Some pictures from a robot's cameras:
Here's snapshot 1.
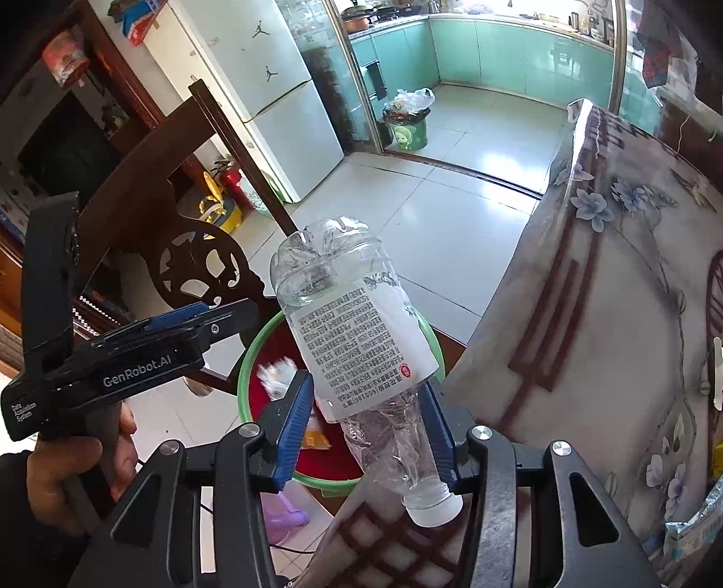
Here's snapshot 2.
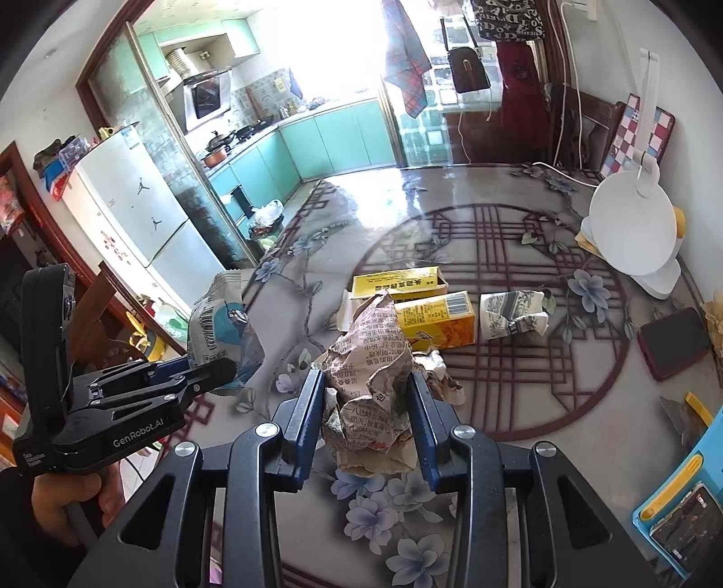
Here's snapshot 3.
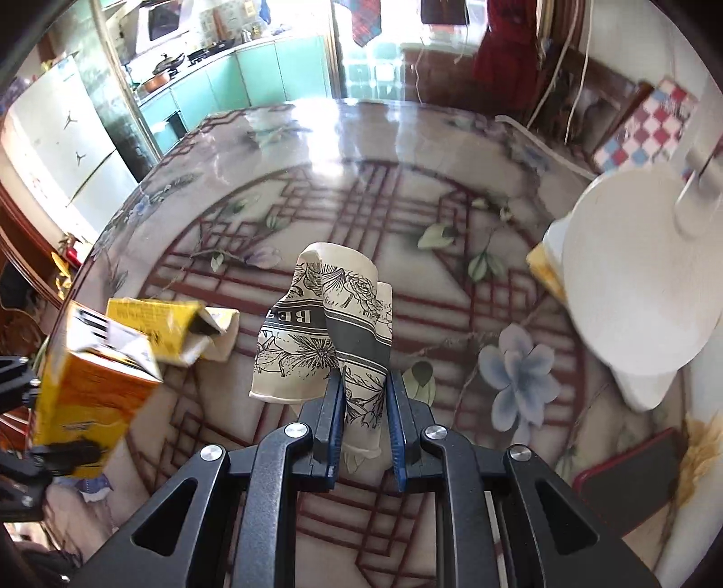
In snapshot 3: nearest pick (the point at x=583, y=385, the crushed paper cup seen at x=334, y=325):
The crushed paper cup seen at x=334, y=325.
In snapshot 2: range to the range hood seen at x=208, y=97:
1.79 m.
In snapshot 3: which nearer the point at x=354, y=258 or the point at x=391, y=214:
The point at x=354, y=258.
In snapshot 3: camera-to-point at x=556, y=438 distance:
0.15 m.
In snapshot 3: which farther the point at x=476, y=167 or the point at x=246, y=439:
The point at x=476, y=167.
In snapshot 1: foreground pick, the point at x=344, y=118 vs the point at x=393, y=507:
The point at x=393, y=507.
